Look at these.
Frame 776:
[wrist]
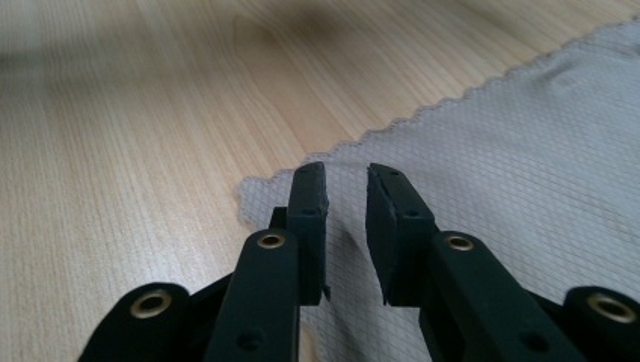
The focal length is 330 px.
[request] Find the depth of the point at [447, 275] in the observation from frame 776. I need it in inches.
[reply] ~2.5 inches
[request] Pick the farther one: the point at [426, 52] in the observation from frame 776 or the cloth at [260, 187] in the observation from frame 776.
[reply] The point at [426, 52] in the observation from frame 776
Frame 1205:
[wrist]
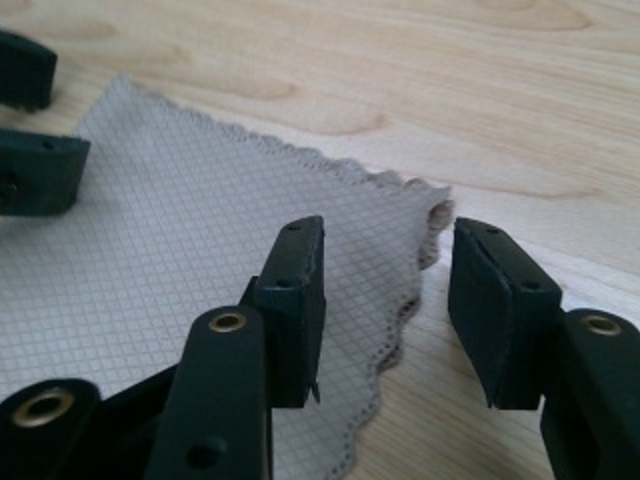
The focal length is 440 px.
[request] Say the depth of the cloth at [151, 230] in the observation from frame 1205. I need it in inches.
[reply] ~5.3 inches
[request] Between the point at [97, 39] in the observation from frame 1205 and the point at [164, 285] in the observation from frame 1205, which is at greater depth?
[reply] The point at [97, 39] in the observation from frame 1205
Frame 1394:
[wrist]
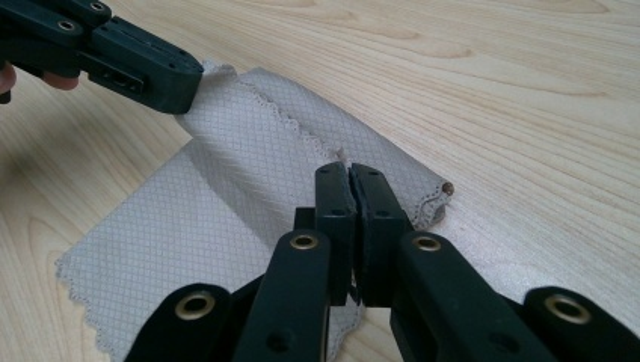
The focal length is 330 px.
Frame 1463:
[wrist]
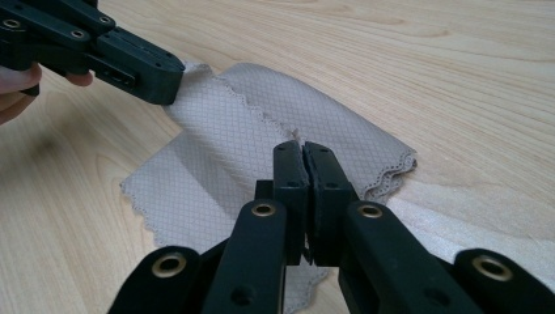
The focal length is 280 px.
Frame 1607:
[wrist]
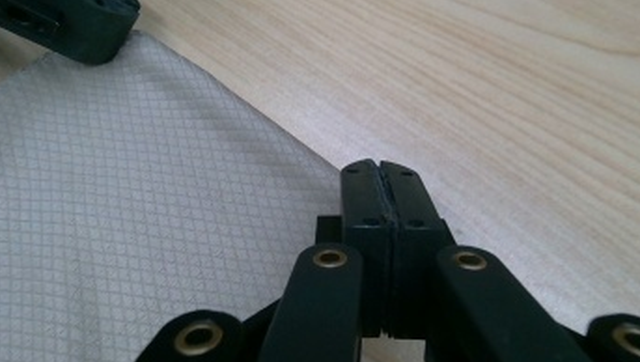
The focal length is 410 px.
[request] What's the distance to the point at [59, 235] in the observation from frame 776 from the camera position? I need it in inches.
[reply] ~4.8 inches
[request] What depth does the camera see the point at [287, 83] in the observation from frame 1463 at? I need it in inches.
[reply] ~6.5 inches
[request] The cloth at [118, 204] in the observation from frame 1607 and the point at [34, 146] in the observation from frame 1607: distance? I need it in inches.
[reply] ~1.1 inches
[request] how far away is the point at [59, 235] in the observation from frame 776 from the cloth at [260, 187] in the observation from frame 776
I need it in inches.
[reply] ~3.0 inches
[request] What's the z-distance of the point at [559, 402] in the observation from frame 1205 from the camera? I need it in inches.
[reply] ~2.5 inches
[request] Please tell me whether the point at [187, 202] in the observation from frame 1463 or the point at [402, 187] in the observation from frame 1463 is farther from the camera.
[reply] The point at [187, 202] in the observation from frame 1463
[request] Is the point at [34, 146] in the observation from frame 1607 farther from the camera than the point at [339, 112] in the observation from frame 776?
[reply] No
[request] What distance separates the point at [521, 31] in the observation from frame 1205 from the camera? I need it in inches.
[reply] ~5.5 inches
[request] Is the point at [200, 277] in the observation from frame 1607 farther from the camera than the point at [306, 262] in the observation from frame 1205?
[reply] Yes
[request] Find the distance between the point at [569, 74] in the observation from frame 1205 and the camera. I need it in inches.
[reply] ~5.1 inches
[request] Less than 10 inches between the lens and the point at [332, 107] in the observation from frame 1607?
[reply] Yes
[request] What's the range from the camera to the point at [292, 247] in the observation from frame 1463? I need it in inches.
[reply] ~3.0 inches
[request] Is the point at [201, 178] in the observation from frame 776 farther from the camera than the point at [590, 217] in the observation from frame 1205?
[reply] Yes
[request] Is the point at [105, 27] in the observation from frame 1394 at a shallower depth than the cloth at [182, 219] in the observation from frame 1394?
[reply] Yes
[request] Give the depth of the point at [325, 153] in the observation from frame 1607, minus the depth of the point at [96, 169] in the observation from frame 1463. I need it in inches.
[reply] -2.9 inches
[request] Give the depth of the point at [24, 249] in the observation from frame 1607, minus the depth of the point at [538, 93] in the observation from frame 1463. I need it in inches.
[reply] -2.0 inches
